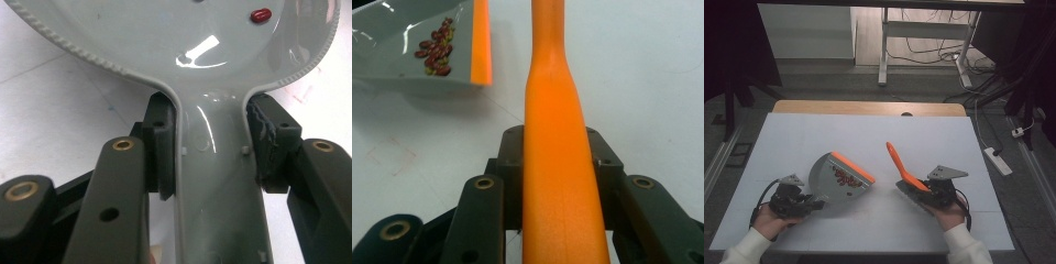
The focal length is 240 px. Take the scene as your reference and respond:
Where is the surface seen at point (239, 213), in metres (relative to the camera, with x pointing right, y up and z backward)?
(0.020, -0.026, -0.075)

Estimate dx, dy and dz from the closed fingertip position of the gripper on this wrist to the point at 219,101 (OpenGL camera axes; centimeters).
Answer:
(0.4, 0.7, 1.6)

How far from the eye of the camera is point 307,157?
0.07 m

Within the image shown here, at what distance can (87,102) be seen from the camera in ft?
0.45

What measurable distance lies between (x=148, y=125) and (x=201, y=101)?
0.084ft

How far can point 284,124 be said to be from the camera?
73 mm

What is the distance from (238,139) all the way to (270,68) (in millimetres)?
42

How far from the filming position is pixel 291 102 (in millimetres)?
172

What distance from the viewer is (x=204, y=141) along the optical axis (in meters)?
0.09

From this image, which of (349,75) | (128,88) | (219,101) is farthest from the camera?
(349,75)

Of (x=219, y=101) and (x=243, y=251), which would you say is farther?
(x=219, y=101)

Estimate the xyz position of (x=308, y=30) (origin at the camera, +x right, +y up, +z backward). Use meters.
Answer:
(0.064, 0.049, -0.110)

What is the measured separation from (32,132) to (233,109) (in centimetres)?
10.2

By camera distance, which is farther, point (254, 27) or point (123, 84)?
point (123, 84)

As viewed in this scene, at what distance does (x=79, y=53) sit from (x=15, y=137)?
7.0cm

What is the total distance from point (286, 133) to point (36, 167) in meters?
0.12

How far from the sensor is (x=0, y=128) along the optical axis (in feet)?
0.40

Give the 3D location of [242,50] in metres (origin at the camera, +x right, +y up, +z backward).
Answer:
(0.034, 0.042, -0.119)

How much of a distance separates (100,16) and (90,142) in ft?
0.21

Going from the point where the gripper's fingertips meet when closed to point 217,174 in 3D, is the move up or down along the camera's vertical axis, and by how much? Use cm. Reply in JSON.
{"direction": "down", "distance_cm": 1.9}

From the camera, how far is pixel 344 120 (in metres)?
0.18

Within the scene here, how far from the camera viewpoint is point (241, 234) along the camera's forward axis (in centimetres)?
7.2

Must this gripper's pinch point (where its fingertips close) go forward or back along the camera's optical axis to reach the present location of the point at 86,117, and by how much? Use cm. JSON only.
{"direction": "forward", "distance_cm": 2.9}

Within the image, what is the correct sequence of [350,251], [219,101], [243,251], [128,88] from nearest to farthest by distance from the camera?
[350,251]
[243,251]
[219,101]
[128,88]

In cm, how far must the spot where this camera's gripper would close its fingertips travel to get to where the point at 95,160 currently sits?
6.3

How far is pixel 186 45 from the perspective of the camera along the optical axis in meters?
0.12
